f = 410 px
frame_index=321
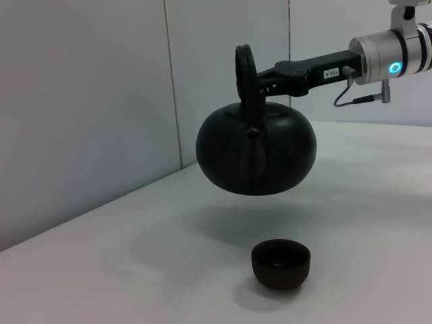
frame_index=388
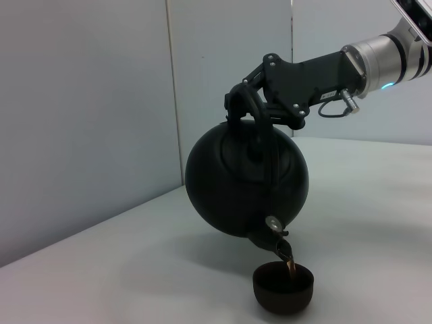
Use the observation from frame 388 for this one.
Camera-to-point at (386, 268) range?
0.402 m
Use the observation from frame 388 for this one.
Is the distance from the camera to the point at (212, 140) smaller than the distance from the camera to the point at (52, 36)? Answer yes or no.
yes
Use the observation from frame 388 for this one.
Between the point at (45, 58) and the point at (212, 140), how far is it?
0.238 m
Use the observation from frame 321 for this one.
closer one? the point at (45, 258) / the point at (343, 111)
the point at (45, 258)
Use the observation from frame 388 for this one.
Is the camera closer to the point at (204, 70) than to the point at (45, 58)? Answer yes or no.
no
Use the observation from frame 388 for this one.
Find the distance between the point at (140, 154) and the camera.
0.617 m
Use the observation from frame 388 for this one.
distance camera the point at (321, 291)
0.374 m
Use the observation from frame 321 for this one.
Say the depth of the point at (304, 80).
0.448 m
